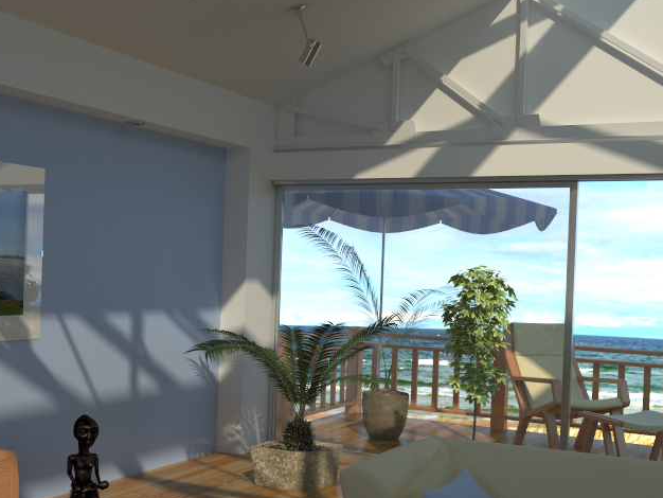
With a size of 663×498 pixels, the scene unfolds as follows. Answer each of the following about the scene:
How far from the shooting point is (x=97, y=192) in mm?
5521

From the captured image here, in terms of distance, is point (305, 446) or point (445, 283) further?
point (445, 283)

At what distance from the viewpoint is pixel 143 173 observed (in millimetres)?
5917

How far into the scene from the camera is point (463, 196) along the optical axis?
21.2 ft

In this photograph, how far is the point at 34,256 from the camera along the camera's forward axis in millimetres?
5039

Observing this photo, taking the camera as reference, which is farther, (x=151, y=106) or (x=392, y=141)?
(x=392, y=141)

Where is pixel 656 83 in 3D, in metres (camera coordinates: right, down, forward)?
(1.99, -1.01, 5.94)

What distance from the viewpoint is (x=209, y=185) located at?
6.60 metres

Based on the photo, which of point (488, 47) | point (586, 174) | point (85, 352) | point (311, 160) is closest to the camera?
point (85, 352)

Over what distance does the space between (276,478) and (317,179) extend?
2.24 metres

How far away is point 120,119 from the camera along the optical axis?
556cm

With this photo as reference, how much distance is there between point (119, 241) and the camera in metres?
5.71

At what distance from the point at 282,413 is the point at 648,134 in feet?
10.5

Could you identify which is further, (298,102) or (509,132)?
(298,102)

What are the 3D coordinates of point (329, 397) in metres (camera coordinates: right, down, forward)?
(-0.01, 1.09, 6.84)

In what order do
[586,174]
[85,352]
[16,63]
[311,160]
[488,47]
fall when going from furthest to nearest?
[311,160]
[488,47]
[586,174]
[85,352]
[16,63]

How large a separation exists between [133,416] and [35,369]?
973mm

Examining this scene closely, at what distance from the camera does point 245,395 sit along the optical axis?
672 centimetres

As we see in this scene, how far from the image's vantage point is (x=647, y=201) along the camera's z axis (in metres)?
12.1

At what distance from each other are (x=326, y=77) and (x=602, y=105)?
191 cm

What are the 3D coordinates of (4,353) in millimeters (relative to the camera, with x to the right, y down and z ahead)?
(-1727, 551, 4857)

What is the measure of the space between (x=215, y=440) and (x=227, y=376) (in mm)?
474

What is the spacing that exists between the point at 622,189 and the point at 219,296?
7.15 m
